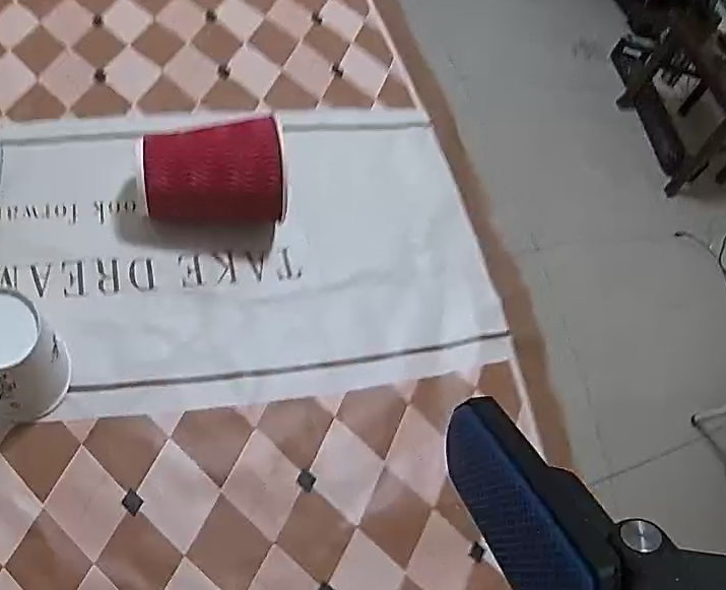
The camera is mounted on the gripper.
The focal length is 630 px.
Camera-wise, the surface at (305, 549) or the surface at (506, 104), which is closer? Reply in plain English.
The surface at (305, 549) is nearer the lens.
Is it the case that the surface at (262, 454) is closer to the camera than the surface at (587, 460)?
Yes.
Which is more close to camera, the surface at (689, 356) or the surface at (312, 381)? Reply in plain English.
The surface at (312, 381) is the nearer one.
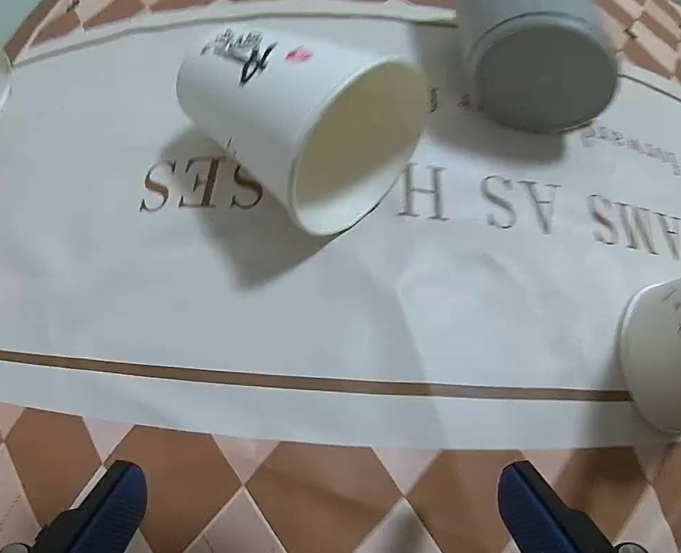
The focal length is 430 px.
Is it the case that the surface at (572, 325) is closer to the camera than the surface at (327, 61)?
No.
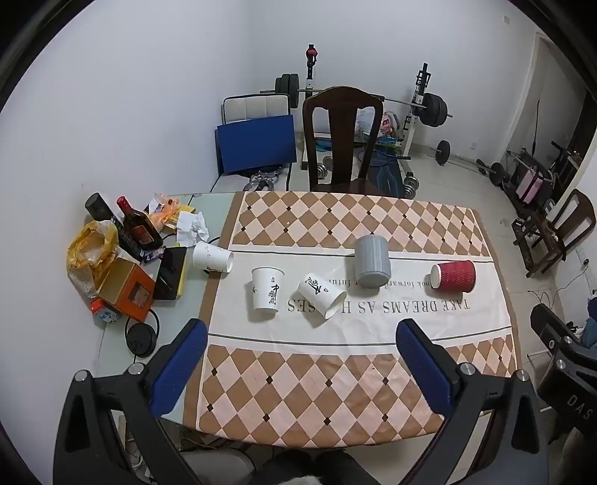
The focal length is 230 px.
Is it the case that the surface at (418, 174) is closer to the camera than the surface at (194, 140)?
No.
